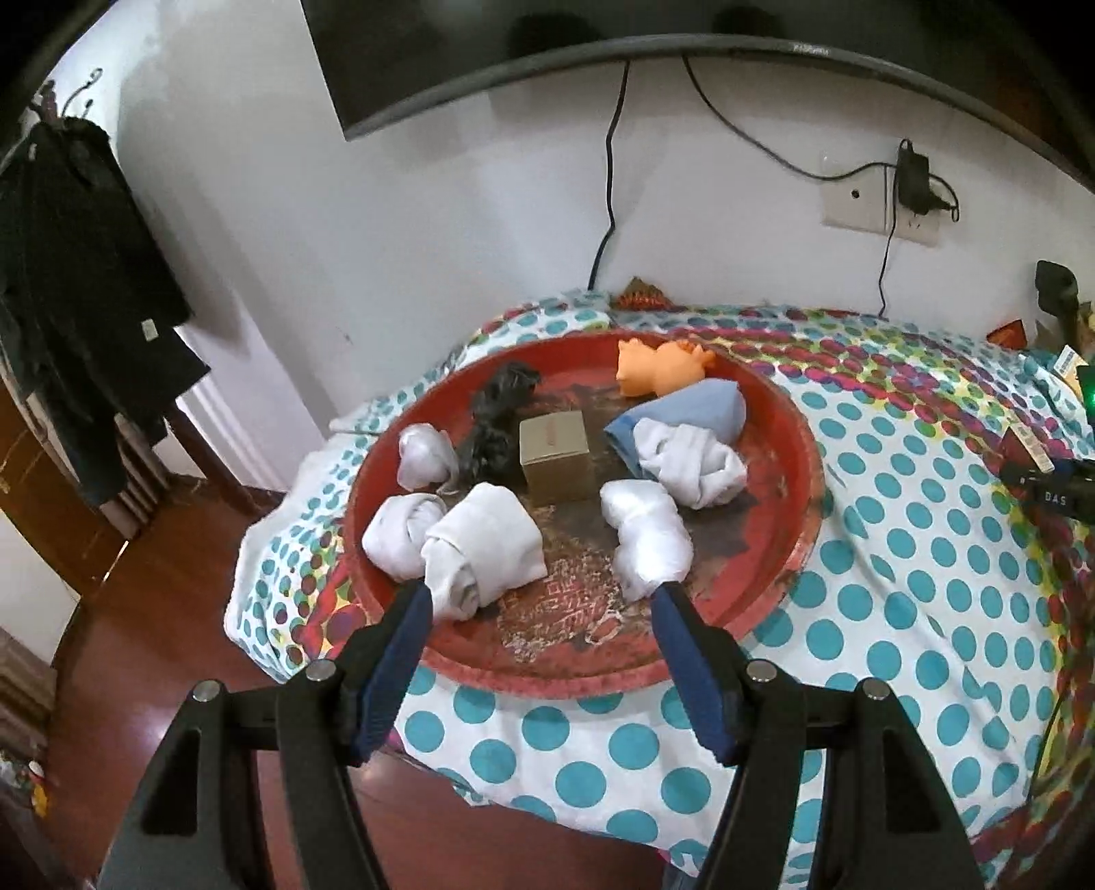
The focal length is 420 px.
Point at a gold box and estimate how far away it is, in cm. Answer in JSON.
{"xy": [555, 460], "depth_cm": 26.4}
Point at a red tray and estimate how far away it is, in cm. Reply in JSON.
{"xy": [807, 480], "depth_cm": 21.5}
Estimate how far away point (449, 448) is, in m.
0.309
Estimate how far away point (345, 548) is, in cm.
25.1
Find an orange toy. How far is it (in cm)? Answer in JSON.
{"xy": [657, 367], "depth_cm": 31.8}
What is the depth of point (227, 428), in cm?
109.2
